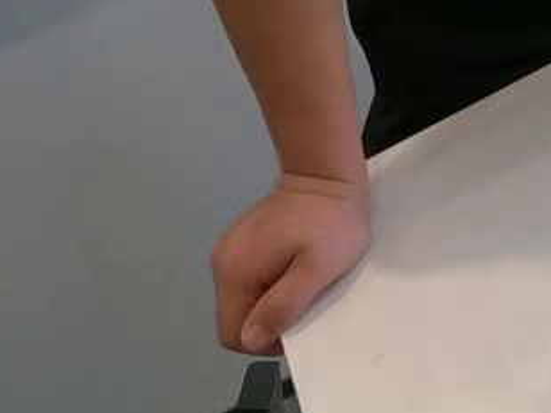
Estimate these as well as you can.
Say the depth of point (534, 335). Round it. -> approximately 0.3 metres
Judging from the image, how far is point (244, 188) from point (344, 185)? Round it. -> approximately 1.0 metres
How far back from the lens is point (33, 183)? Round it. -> approximately 1.3 metres
